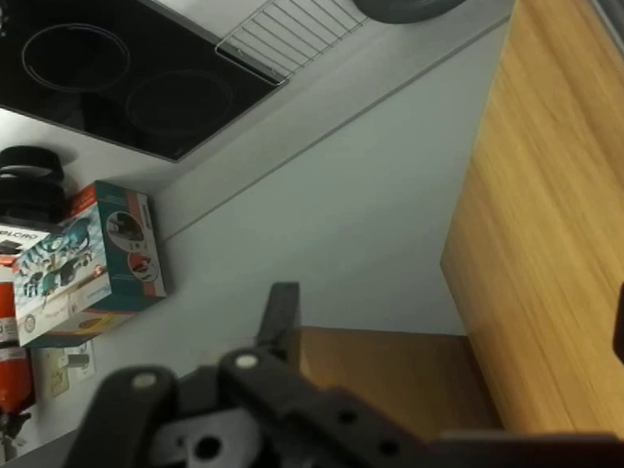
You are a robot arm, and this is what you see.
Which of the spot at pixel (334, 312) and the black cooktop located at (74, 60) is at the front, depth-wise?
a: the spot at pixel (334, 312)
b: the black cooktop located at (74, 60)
b
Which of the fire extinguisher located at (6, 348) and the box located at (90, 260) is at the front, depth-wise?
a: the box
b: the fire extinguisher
a
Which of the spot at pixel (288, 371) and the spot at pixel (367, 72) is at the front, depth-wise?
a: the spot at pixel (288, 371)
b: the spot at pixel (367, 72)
a
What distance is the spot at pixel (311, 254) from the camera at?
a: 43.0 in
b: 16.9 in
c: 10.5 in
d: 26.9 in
a
